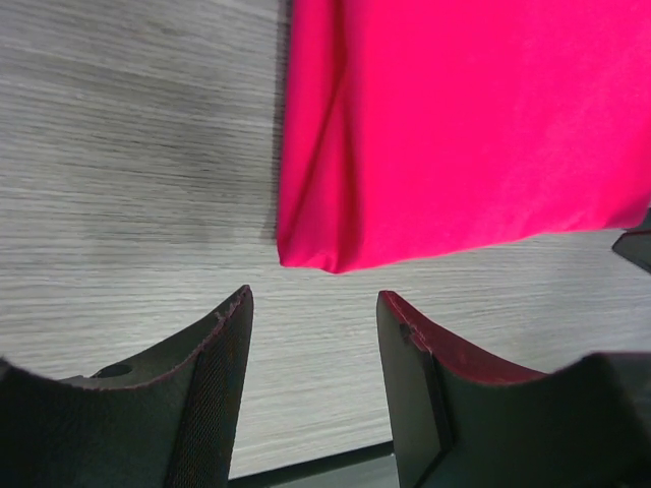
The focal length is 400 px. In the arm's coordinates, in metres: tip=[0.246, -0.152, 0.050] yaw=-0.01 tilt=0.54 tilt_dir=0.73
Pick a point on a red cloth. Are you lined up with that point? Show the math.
Red cloth: at (453, 126)
Spot straight below the gripper: (294, 262)
Error right in the picture ≈ 0.068 m
Error up in the picture ≈ 0.052 m
Picture right, in the arm's axes = (cos(yaw), sin(yaw)) = (cos(-0.01), sin(-0.01)) = (1.000, -0.010)
Picture up, in the arm's axes = (-sin(yaw), cos(yaw)) = (0.010, 1.000)
Move = error right · picture right + error up · picture up = 0.068 · (1.000, -0.010) + 0.052 · (0.010, 1.000) = (0.069, 0.051) m
Target = tip + move = (0.246, -0.152) + (0.069, 0.051) = (0.315, -0.101) m
Length of the move = √(0.069² + 0.051²) = 0.086 m
Lined up (within 0.02 m)? 0.086 ≥ 0.02, so no
